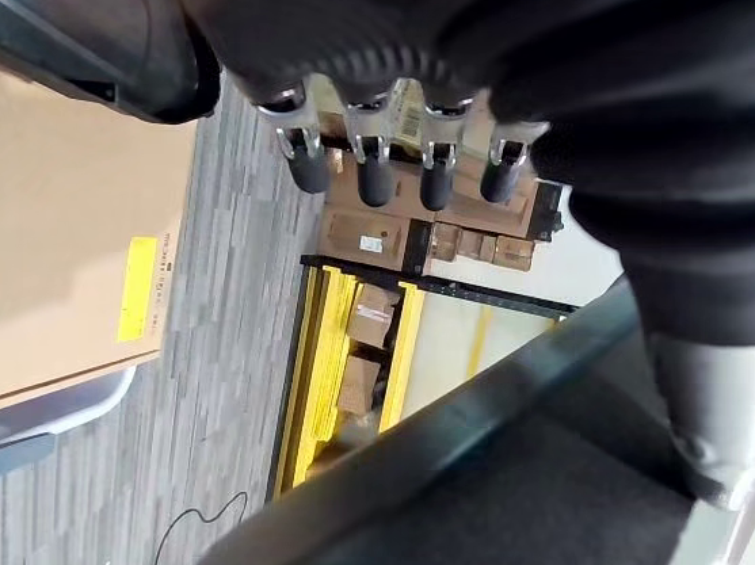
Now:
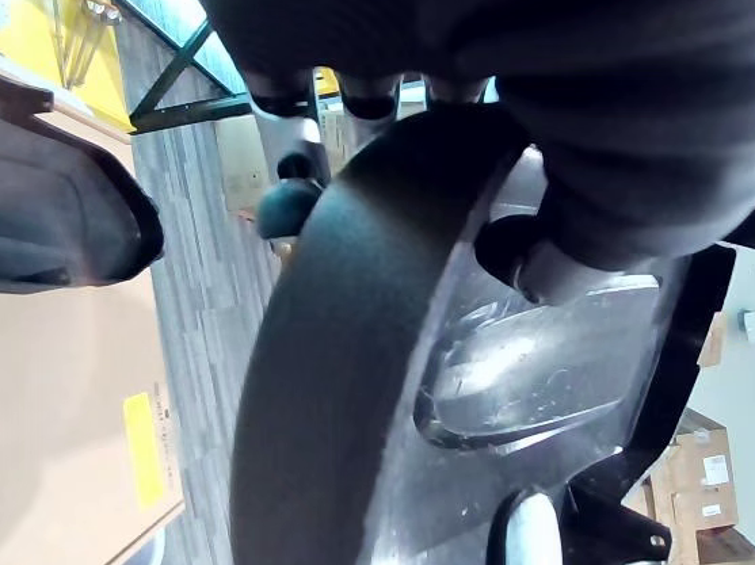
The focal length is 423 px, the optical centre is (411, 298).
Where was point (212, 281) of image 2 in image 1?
[257, 169]
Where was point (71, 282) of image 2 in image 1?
[114, 101]
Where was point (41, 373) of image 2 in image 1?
[64, 180]
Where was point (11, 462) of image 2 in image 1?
[12, 249]
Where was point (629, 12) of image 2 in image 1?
on the gripper
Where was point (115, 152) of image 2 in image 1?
out of view
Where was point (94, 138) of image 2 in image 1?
out of view
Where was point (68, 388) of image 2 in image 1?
[85, 204]
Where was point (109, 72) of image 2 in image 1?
out of view
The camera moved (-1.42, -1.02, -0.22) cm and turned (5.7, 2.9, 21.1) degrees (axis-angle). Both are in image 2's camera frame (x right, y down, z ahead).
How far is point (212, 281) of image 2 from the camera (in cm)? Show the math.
Same point in image 1: (257, 169)
Lens distortion: small
Without the rotation = (257, 169) rotated by (-5.7, -2.9, -21.1) degrees = (207, 278)
Shift in x = 207 - 212 = -5 px, too small to triangulate
Depth by eye ≈ 144.0 cm
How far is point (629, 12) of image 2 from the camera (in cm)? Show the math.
Same point in image 1: it moves with the camera, so can't triangulate
Depth by eye ≈ 4.5 cm
